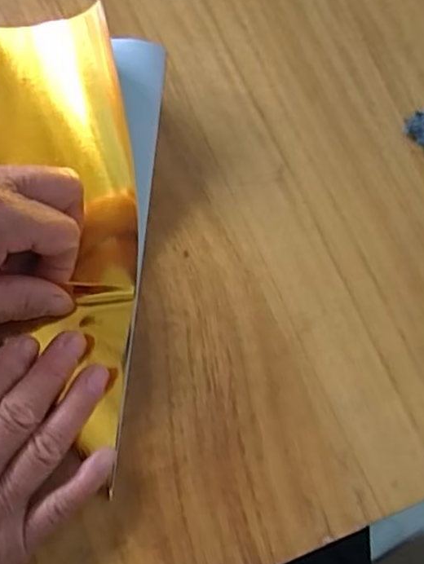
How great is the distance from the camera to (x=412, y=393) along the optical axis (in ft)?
0.964

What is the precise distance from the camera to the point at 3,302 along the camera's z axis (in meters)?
0.273

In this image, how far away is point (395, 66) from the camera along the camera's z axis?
350mm

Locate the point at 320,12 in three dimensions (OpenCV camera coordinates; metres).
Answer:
(0.064, -0.155, 0.361)

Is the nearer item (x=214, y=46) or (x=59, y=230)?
(x=59, y=230)

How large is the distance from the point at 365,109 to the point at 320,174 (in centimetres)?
4.8

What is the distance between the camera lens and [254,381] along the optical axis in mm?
295

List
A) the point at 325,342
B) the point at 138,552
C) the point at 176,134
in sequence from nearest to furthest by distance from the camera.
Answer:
1. the point at 138,552
2. the point at 325,342
3. the point at 176,134

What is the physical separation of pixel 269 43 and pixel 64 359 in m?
0.213

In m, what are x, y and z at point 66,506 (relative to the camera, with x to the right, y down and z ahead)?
(-0.066, 0.102, 0.261)

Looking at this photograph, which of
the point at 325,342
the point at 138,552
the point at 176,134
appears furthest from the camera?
the point at 176,134

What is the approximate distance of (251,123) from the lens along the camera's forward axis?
339mm

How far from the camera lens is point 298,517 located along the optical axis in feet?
0.903

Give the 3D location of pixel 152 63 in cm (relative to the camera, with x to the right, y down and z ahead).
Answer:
(-3.3, -12.0, 34.4)

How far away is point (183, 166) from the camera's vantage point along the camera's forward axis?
0.331 metres

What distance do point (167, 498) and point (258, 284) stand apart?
117 millimetres

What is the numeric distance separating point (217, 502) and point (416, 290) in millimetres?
149

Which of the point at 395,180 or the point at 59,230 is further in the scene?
the point at 395,180

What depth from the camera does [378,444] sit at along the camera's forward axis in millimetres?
286

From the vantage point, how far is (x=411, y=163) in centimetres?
33.1

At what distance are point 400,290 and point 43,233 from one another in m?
0.181

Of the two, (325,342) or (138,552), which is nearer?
(138,552)

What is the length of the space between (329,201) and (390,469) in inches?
5.63
